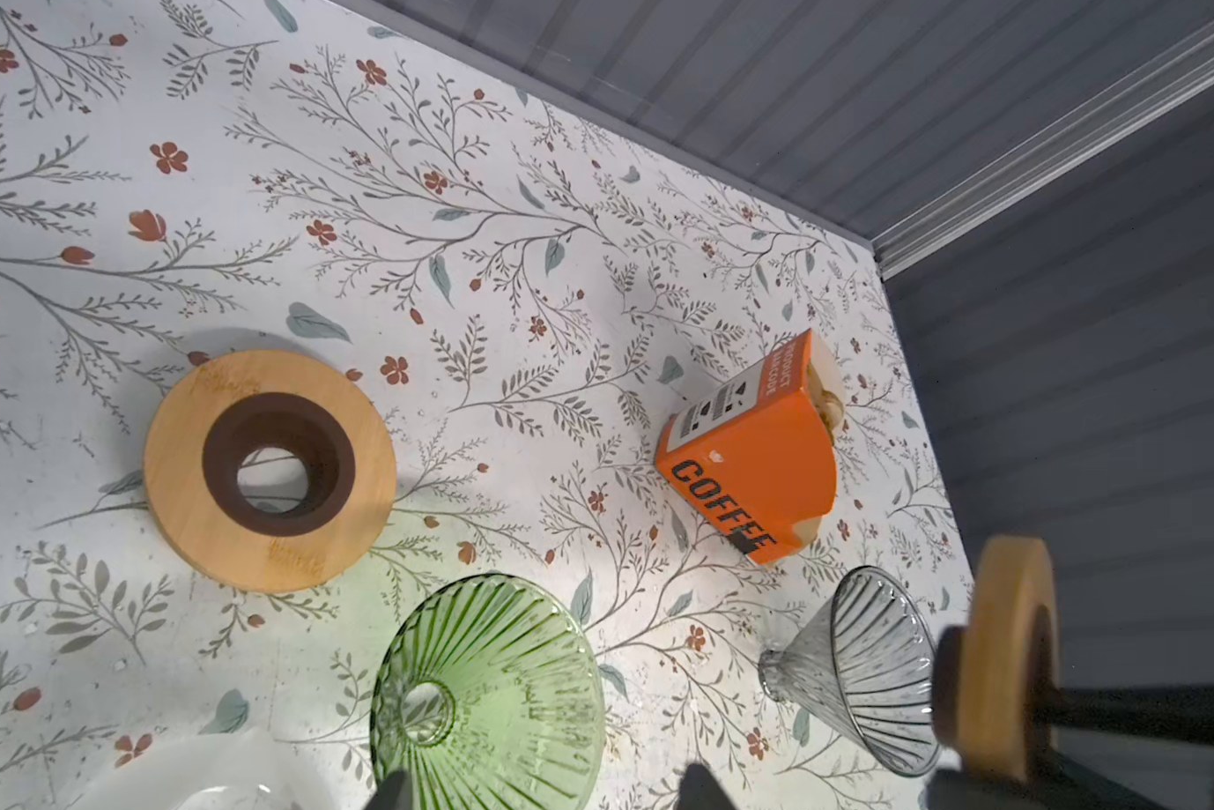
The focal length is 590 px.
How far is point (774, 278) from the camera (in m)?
0.574
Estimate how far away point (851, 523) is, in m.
0.520
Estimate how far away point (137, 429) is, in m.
0.250
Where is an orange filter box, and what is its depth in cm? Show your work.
Pixel: (746, 452)
Opposite edges: (696, 509), (843, 412)
Span in the image = sqrt((843 - 696)^2 + (509 - 412)^2) = 176 px
Real span: about 10.8 cm
Depth = focal length * real span / span in the image = 590 * 10.8 / 176 = 36.2 cm
